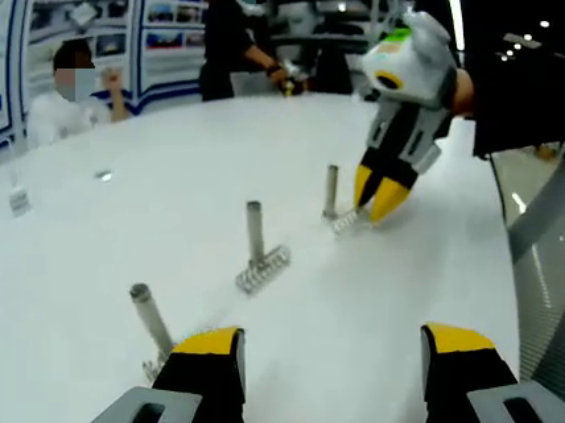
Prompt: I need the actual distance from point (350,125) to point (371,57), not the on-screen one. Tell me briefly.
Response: Straight line: 57.0 cm.

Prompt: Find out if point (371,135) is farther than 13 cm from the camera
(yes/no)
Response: Yes.

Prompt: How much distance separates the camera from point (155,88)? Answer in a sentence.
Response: Its depth is about 200.6 cm.

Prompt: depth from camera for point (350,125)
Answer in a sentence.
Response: Point (350,125) sits about 75.5 cm away.

